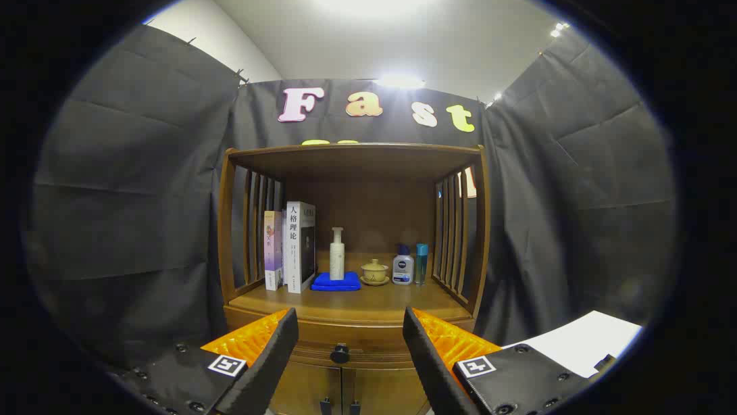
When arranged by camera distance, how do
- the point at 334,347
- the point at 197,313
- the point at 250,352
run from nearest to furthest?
the point at 250,352 → the point at 334,347 → the point at 197,313

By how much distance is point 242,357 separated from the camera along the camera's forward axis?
0.062 m

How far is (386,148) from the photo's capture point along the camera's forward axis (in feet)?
1.357

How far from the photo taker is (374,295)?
1.703 ft

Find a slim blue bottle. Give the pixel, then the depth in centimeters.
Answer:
(421, 263), 60.2 centimeters

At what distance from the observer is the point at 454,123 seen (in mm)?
1199

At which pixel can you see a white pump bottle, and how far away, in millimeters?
[337,254], 617 millimeters

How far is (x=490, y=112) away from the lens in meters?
1.254

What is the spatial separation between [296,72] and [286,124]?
790 mm

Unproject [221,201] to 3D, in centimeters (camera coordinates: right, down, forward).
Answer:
(-30.2, -2.1, 38.7)

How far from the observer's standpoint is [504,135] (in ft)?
3.792

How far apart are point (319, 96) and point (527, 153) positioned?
1274mm

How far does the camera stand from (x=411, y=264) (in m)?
0.611

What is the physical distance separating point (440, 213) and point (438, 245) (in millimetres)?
115

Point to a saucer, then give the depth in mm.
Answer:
(383,282), 589 mm

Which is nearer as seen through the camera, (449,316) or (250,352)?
(250,352)

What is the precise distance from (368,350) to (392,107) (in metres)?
1.293

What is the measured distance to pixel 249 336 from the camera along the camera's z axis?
0.084 metres

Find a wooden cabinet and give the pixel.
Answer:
(351, 391)

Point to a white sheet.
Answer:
(584, 343)

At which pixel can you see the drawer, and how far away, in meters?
(355, 347), 0.344 meters

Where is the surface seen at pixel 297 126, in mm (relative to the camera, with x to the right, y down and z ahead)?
(-385, -527, 1112)

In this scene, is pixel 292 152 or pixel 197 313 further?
pixel 197 313
